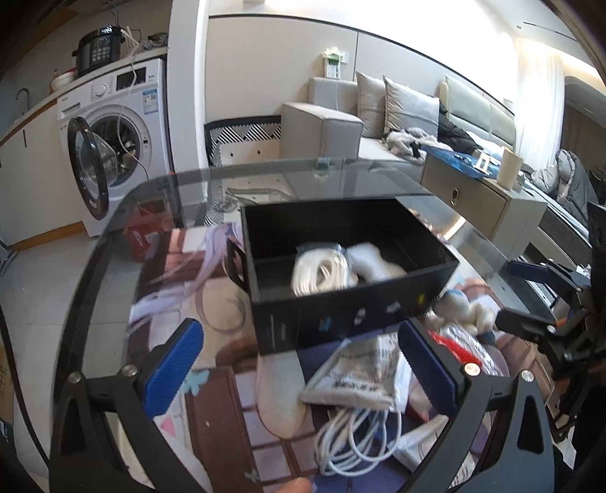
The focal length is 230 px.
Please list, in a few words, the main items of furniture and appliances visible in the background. Washing machine, grey seating with cushions, bedside cabinet, bed.
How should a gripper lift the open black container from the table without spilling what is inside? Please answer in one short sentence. Grip it firmly and keep it level while lifting it slowly.
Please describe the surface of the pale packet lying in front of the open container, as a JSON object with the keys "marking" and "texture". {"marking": "printed text", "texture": "crinkled"}
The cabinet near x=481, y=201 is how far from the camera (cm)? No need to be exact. approx. 61 centimeters
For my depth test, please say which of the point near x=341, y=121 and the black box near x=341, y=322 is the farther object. the point near x=341, y=121
